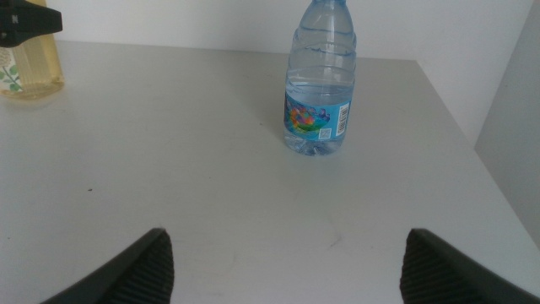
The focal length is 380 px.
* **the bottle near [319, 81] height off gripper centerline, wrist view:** Up by 1.1 cm
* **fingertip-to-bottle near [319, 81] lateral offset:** Right by 3.7 cm
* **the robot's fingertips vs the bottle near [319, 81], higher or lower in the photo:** Lower
